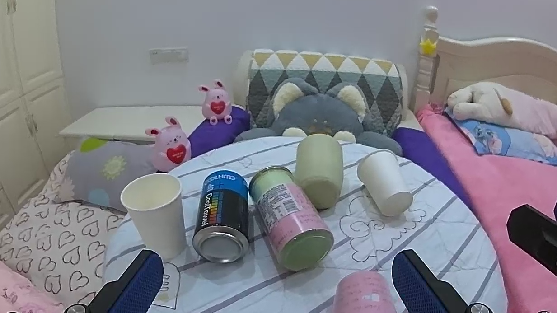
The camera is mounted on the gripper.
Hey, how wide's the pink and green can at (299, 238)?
Roughly 0.062 metres.
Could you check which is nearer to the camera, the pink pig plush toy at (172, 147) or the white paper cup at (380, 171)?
The white paper cup.
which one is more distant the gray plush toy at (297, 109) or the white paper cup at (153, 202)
The gray plush toy.
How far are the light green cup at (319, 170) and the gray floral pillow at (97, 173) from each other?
Roughly 1.038 metres.
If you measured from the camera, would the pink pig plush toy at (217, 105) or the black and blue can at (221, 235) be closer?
The black and blue can.
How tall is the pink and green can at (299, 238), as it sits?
Roughly 0.062 metres.
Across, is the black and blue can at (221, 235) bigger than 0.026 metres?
Yes.
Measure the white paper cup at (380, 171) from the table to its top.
Roughly 0.064 metres.
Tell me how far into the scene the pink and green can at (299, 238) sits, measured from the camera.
Roughly 0.283 metres.
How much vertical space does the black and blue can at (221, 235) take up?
Roughly 0.061 metres.
